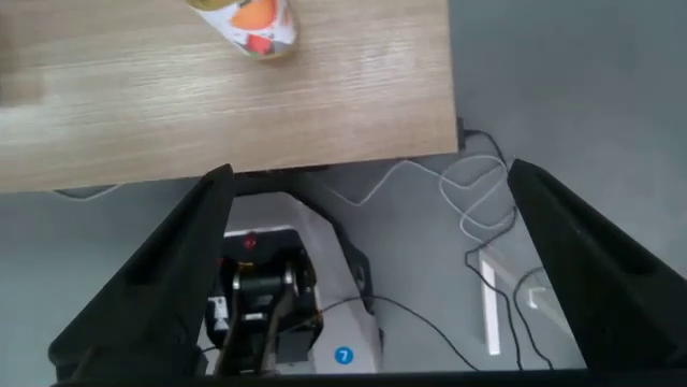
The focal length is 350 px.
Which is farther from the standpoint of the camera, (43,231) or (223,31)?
(43,231)

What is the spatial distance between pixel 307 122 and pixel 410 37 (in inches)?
5.13

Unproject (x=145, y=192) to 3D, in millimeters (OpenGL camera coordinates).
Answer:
(-631, -3, -1114)

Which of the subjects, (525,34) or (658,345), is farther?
(525,34)

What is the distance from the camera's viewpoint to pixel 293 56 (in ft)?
1.161

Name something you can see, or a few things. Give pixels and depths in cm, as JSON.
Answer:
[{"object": "drink bottle", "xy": [245, 19], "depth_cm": 26.3}]

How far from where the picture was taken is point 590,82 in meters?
1.010

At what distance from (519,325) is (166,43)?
1.162 m

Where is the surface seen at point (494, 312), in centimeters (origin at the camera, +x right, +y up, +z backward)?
(45.5, -36.4, -106.3)

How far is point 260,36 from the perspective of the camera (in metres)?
0.298

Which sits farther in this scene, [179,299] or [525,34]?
[525,34]

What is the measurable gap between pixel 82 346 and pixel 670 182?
137.5 centimetres

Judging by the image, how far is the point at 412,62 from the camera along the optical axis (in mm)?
345

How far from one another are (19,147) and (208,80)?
22.9 cm

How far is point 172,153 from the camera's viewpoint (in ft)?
1.228

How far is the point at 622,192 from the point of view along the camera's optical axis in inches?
40.44

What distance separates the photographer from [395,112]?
0.351 meters

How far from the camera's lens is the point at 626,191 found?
3.365ft
